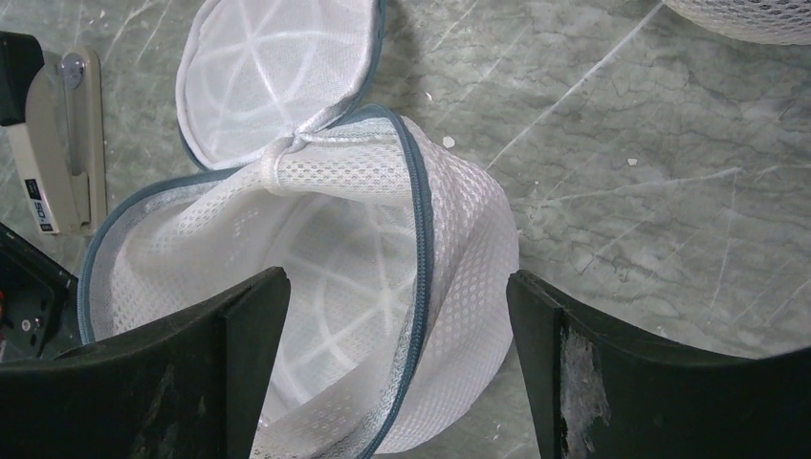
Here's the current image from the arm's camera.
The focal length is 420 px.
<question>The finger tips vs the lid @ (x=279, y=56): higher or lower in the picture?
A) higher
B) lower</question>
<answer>B</answer>
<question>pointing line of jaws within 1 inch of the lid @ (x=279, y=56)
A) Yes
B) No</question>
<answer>B</answer>
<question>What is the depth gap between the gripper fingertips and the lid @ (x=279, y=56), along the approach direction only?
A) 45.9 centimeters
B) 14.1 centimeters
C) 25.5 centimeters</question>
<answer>B</answer>
